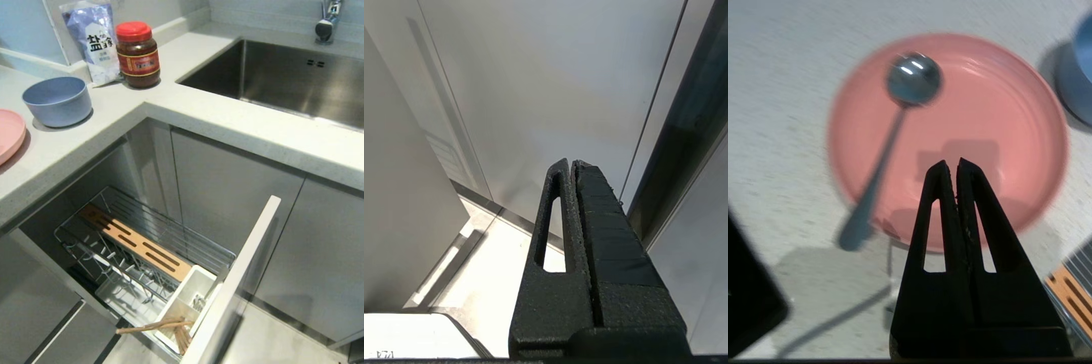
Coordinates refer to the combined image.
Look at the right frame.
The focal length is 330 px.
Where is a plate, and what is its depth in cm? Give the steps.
Location: (998, 115)
Edges: (827, 147), (1065, 122)
Apparent span = √((1065 − 827)² + (147 − 122)²) = 239 px
True span ≈ 19.9 cm
Distance = focal length × true span / apparent span = 330 × 19.9 / 239 = 27.5 cm
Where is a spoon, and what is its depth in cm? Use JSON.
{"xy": [901, 111], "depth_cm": 29.8}
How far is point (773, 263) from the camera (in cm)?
25.9
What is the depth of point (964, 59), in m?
0.312
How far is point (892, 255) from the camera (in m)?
0.267
